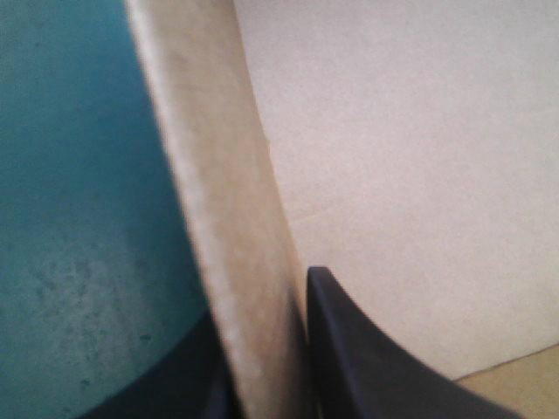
From the cover at pixel (402, 175), how far is the point at (97, 310)? Reply in plain English.
About 133mm.
depth from camera for the cover at pixel (402, 175)
Reply in plain English.
That's 173mm.
How far off is the point at (120, 65) from the point at (376, 209)? Reply in plain English.
It comes to 114mm.
